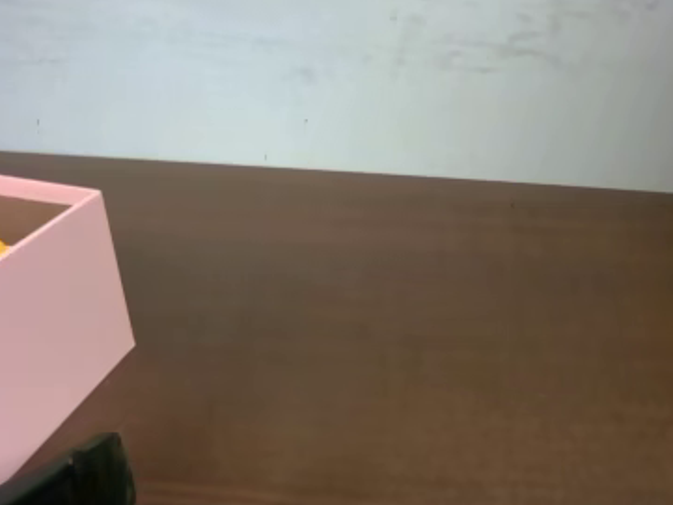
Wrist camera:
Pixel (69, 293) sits 33 centimeters from the camera.
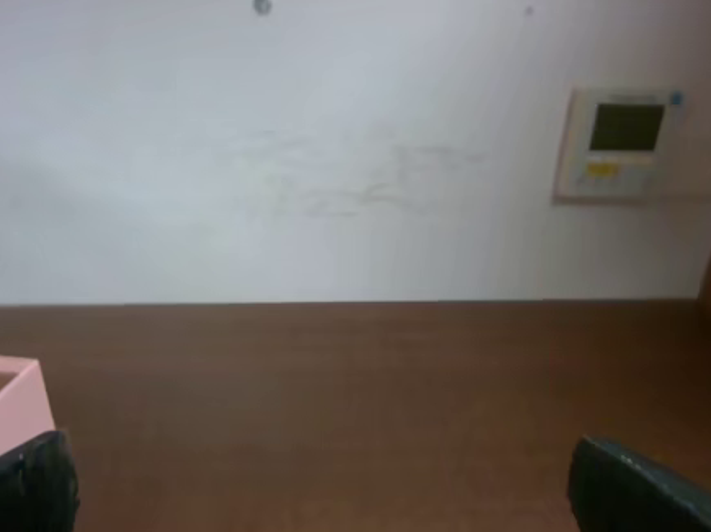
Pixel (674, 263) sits 70 centimeters from the camera.
